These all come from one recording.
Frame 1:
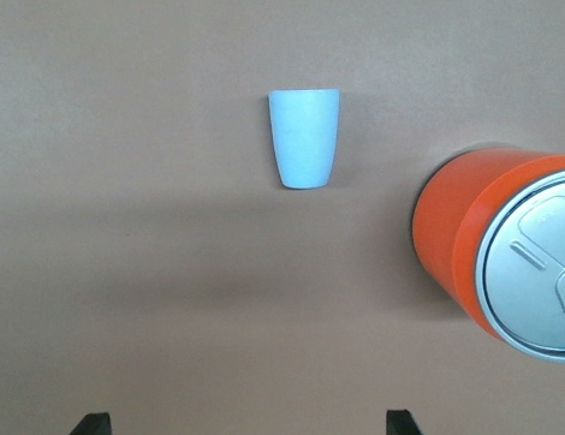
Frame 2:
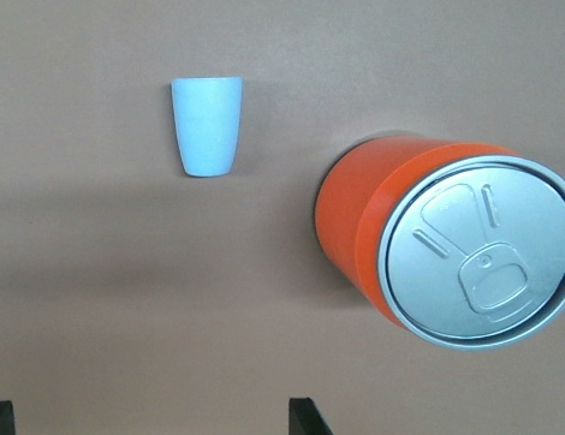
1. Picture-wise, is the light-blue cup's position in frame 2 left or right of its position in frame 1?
Left.
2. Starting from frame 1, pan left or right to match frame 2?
Right.
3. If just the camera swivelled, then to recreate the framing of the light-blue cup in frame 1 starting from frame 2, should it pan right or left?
Left.
